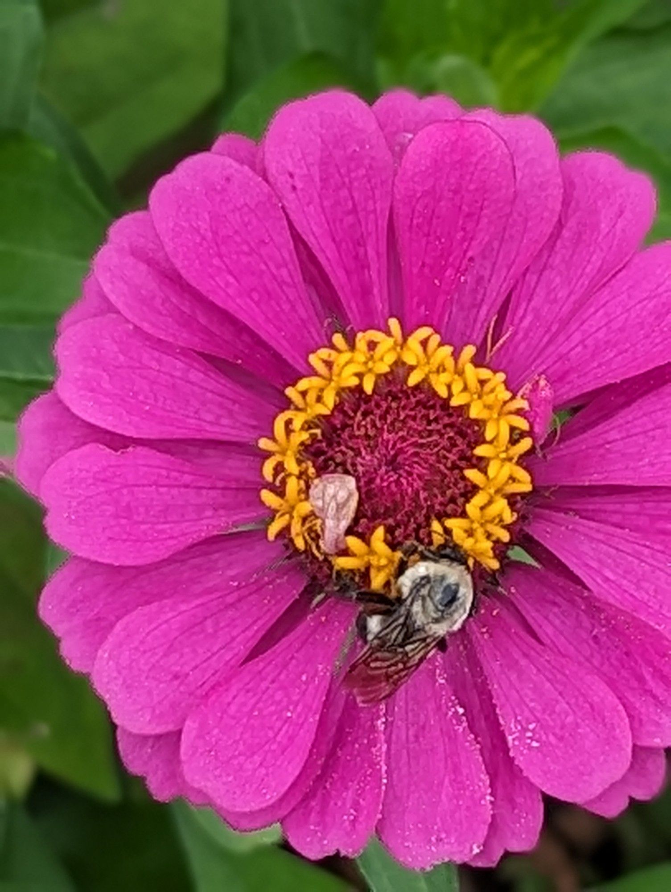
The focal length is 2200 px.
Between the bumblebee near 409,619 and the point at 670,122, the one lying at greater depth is the point at 670,122.
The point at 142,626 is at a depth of 19.8 centimetres.
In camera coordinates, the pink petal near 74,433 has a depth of 20.3 centimetres.
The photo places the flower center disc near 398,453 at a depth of 20.8 centimetres.
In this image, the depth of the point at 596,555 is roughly 20.5 centimetres.
